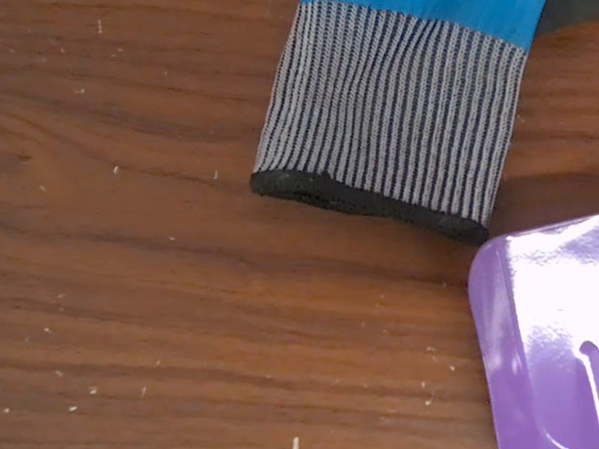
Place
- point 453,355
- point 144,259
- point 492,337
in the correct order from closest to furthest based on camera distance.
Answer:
point 492,337 < point 453,355 < point 144,259

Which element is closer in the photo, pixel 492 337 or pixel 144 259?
pixel 492 337

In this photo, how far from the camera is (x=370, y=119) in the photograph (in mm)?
192

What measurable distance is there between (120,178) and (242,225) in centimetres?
4.4

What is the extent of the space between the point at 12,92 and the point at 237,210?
3.42 inches

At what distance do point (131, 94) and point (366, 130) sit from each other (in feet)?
0.275

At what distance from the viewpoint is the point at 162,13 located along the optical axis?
22.4 centimetres

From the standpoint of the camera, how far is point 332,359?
20.7cm

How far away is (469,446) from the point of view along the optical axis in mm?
197

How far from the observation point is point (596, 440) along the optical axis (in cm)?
17.4

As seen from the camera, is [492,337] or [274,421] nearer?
[492,337]

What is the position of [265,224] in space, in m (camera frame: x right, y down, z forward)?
(-0.009, 0.000, 0.213)

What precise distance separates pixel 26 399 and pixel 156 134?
0.090 meters

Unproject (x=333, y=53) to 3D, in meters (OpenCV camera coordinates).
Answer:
(0.012, -0.051, 0.198)

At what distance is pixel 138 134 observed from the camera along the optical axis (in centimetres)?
22.4

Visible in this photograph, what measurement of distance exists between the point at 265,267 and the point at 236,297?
0.013m

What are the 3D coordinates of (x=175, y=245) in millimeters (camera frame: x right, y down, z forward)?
(-38, 6, 220)

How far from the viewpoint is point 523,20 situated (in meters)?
0.172

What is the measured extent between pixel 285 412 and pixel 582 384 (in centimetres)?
9.4

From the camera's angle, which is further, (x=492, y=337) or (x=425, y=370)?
(x=425, y=370)

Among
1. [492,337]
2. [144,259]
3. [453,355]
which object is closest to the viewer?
[492,337]

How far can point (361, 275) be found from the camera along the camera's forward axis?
206 mm

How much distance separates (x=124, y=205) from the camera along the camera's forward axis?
22.4 centimetres
